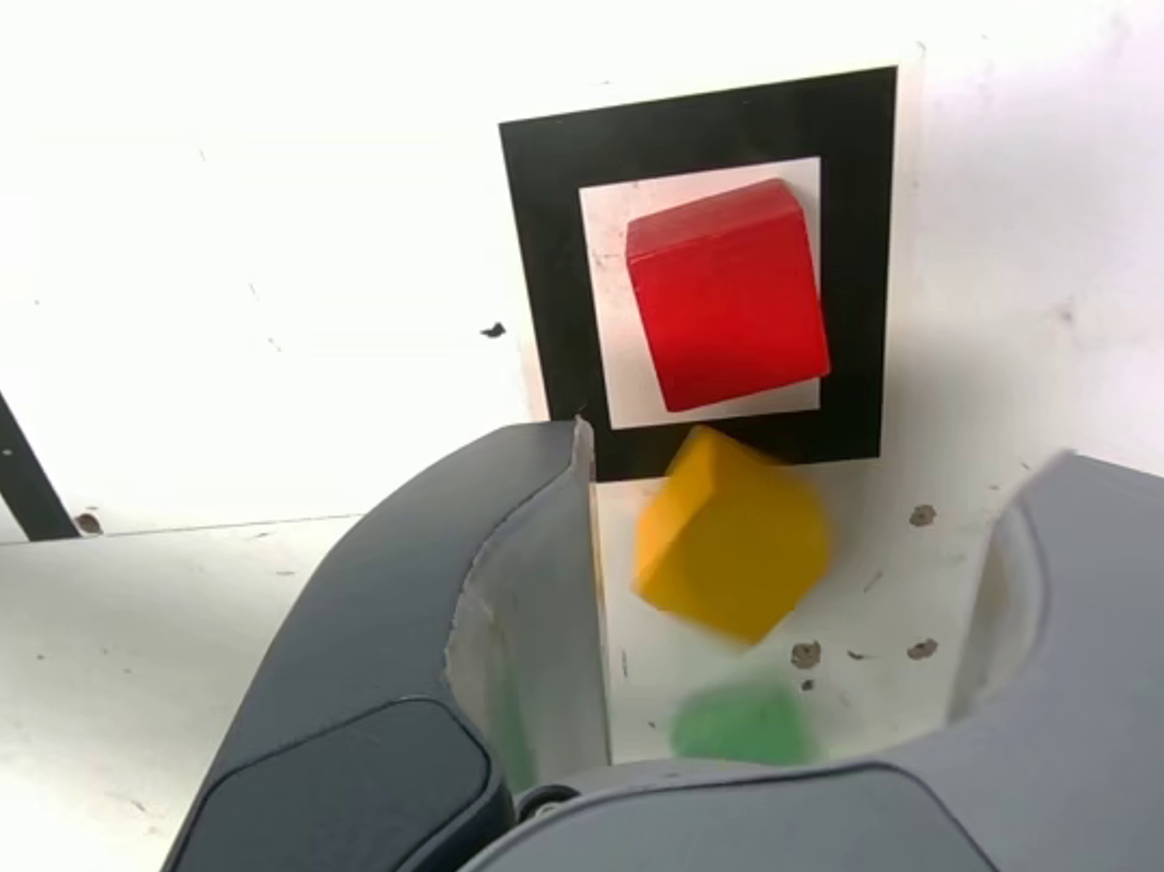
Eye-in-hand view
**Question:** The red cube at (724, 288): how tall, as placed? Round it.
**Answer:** 4 centimeters

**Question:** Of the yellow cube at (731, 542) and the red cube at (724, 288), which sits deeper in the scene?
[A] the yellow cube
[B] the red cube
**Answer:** A

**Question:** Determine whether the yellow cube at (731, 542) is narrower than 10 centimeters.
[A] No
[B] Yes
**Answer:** B

